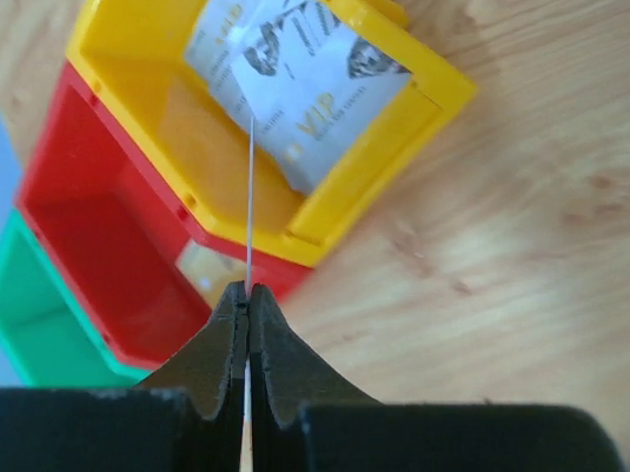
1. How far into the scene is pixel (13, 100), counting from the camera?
Around 44.4 cm.
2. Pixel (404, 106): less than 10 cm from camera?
No.
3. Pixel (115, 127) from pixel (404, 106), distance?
Around 14.9 cm.
